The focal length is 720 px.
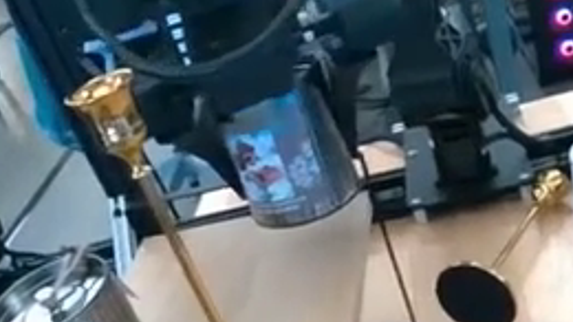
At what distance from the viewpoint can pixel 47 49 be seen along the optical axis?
72.6cm

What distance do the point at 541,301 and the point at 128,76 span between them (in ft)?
1.389

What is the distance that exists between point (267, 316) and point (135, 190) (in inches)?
15.51

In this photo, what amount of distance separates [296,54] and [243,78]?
0.033m

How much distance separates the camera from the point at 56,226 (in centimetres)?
312.2

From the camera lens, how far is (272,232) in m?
0.541

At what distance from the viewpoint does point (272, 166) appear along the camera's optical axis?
0.458 meters

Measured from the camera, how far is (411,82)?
673mm

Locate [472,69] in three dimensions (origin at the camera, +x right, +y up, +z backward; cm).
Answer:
(17.3, 8.4, -69.1)

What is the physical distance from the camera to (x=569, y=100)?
86.5 centimetres

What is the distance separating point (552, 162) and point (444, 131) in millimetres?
117

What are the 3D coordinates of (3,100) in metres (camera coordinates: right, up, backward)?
(-2.010, 0.423, -5.041)

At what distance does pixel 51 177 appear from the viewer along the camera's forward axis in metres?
3.665

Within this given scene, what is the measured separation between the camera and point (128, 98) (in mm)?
311

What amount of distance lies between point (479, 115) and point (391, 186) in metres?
0.125

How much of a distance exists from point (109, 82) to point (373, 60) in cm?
19.2

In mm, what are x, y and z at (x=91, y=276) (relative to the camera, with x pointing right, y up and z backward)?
(-109, -64, -389)

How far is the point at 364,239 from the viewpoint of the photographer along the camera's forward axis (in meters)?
0.495
